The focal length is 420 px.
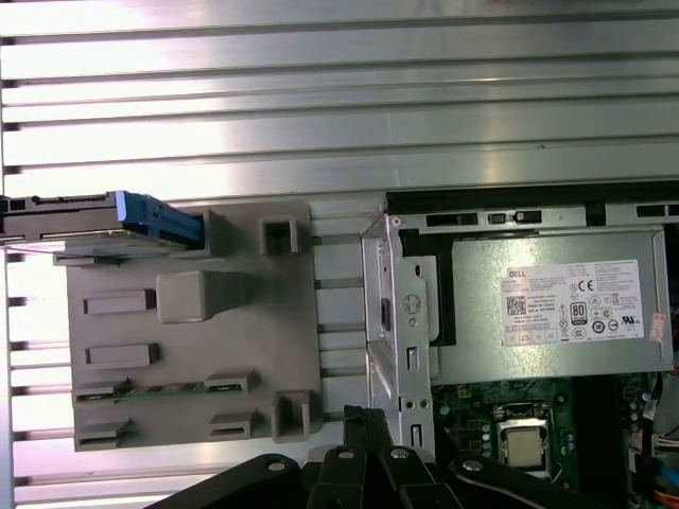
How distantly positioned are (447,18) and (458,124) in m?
0.102

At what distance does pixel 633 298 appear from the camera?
225mm

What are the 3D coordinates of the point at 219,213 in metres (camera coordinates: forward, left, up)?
(0.375, 0.108, 0.041)

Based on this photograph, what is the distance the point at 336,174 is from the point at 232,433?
0.241 metres

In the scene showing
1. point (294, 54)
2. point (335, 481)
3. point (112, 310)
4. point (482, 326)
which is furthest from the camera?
point (294, 54)

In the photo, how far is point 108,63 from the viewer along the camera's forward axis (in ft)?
1.255

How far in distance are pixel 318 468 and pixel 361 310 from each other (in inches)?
10.65

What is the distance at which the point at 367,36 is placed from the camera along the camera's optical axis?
0.389 m

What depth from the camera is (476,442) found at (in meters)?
0.354

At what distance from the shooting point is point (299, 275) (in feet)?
1.230

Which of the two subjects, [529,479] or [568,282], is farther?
[568,282]

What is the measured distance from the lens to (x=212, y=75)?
384 mm

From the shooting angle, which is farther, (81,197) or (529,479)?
(81,197)

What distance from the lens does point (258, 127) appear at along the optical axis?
38.4 centimetres

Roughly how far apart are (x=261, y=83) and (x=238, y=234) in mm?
142

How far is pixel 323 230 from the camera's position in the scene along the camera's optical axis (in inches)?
15.02

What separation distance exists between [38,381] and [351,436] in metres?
0.365

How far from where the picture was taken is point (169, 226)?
0.273m

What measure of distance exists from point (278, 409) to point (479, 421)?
169 millimetres

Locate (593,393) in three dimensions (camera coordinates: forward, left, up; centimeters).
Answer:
(36.2, -22.1, -11.7)

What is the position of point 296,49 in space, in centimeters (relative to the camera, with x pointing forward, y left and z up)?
(38.7, 4.0, 19.5)

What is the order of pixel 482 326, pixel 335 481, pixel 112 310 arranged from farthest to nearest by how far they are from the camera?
pixel 112 310 > pixel 482 326 > pixel 335 481

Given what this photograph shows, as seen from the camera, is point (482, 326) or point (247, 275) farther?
point (247, 275)
